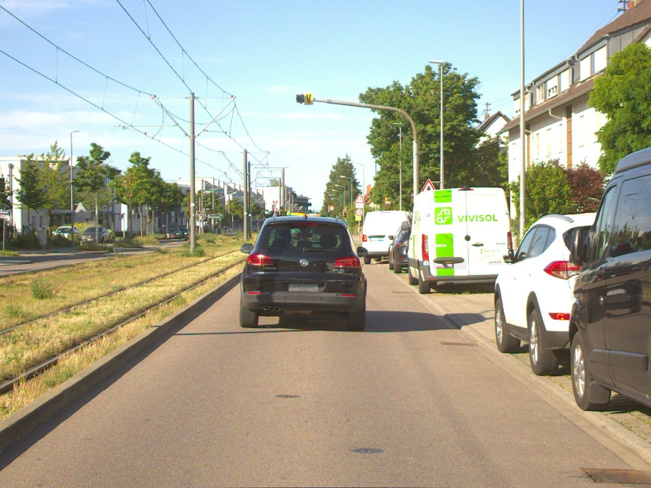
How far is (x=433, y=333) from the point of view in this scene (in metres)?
20.1

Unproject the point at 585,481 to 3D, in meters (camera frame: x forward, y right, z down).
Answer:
(8.67, 1.62, 1.47)

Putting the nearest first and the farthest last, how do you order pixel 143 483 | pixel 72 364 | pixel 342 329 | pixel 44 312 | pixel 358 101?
pixel 143 483 < pixel 72 364 < pixel 342 329 < pixel 44 312 < pixel 358 101

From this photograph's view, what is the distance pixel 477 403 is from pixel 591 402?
1188mm

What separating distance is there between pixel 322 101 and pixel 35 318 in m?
25.5

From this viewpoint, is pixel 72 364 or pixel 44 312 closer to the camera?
pixel 72 364

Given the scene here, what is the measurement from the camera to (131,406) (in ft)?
38.1

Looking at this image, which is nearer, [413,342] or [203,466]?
[203,466]

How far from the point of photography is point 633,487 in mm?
8472

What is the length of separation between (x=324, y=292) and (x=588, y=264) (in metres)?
8.18

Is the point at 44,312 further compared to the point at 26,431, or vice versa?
the point at 44,312

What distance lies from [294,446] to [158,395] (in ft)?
9.53

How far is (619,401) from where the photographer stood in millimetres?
11072

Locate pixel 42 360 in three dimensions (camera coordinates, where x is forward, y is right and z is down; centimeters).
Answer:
(1546, -314, 128)

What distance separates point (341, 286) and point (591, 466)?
34.0ft

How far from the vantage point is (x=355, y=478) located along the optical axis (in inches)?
333

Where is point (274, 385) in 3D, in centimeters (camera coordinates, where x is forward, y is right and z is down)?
(1339, -49, 135)

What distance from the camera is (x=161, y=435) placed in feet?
33.0

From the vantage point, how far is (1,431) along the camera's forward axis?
10122 millimetres

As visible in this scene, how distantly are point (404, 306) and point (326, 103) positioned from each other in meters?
20.9

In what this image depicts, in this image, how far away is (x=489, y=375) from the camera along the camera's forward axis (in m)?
14.6

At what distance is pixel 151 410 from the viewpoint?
11.3 metres

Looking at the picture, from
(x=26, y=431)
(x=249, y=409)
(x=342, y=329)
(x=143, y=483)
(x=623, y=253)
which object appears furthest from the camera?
(x=342, y=329)
